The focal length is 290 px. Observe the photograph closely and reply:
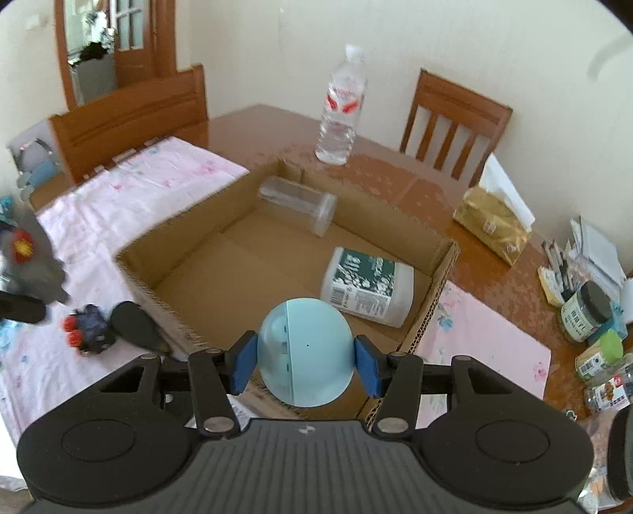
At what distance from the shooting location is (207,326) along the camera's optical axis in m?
0.270

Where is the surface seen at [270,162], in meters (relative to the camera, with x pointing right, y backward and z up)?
(-0.048, -0.360, 0.140)

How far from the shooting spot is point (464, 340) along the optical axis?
302 millimetres

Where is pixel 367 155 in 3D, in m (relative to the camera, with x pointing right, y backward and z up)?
(0.122, -0.561, 0.238)

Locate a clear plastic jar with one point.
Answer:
(299, 204)

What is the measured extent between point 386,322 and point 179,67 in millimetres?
2143

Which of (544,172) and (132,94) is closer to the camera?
(132,94)

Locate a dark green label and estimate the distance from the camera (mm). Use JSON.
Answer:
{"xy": [368, 287], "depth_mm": 265}

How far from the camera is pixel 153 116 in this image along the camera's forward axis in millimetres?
548

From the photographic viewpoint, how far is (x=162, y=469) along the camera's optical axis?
39 millimetres

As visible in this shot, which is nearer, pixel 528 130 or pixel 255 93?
pixel 528 130

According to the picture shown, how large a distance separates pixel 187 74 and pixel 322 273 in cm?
59.9

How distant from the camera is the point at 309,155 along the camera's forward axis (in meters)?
0.530

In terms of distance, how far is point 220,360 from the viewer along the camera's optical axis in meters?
0.099

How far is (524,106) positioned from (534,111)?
48 mm

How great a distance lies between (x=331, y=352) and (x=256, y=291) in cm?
18.6

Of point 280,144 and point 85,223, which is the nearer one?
point 85,223

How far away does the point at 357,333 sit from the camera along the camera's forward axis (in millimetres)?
278

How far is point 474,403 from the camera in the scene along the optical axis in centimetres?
5.9
